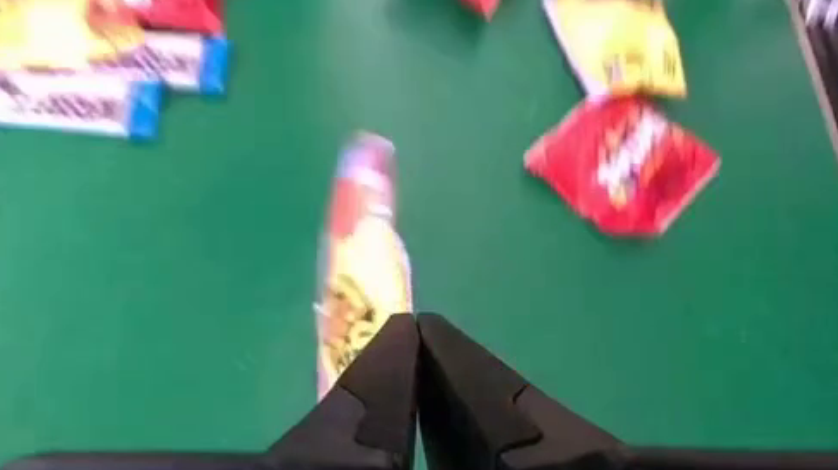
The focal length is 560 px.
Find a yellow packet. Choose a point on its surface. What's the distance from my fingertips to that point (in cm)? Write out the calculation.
Where the fingertips would meet: pixel (420, 342), depth ≈ 11.0 cm
Yellow packet: pixel (611, 26), depth ≈ 31.0 cm
Forward = object depth - fingertip depth = 31.0 - 11.0 = 20.0 cm
Right of the fingertips ≈ 12.6 cm
Down from the fingertips ≈ -14.1 cm
Total distance = √(forward² + right² + down²) = √(20.0² + 12.6² + (-14.1)²) = 27.5 cm
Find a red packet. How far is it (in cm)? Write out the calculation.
Position in the image: (623, 162)
Edge pixels: (568, 116), (679, 211)
Size in pixels = √((679 - 568)² + (211 - 116)²) = 146 px
Real size ≈ 7.3 cm
Depth = focal length · real size / size in pixels = 560 · 7.3 / 146 = 28.0 cm
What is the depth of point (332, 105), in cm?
29.1
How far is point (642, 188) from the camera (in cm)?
27.5
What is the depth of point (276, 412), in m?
0.229
